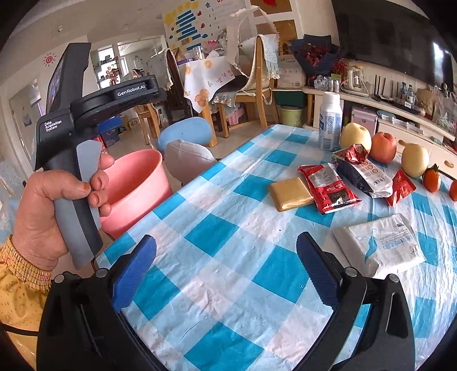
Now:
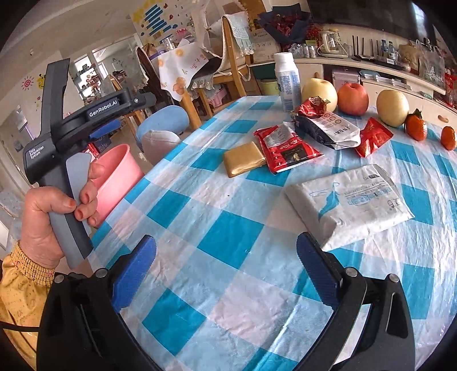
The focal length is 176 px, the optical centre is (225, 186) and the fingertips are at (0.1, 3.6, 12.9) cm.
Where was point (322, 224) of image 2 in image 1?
[367, 265]
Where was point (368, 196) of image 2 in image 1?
[396, 242]
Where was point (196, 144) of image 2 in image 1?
[236, 167]
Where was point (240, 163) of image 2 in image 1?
[289, 198]
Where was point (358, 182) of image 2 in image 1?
[389, 229]
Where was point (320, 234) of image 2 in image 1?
[366, 272]
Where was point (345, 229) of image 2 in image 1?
[383, 269]
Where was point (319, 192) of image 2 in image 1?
[362, 236]
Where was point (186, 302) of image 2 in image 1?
[242, 336]
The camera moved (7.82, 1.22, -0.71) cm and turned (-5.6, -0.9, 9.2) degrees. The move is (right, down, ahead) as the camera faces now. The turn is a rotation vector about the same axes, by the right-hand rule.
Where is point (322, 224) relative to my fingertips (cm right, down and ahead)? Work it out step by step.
In image 1: (367, 265)
Lens distortion: too large to triangulate
Depth ≈ 13.9 cm
Right of the camera ≈ 8.8 cm
Down from the camera ≈ 3.5 cm
Offset = (right, down, depth) − fingertips = (8.8, 3.5, 13.9) − (0.1, 3.6, 12.9) = (8.7, -0.1, 1.0) cm
Between the fingers? no
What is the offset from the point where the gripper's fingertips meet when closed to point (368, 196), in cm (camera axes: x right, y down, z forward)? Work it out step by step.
In image 1: (396, 242)
Lens distortion: too large to triangulate
Depth ≈ 14.3 cm
Right of the camera ≈ 15.5 cm
Down from the camera ≈ 1.1 cm
Offset = (right, down, depth) − fingertips = (15.5, 1.1, 14.3) − (0.1, 3.6, 12.9) = (15.4, -2.5, 1.4) cm
Between the fingers? no
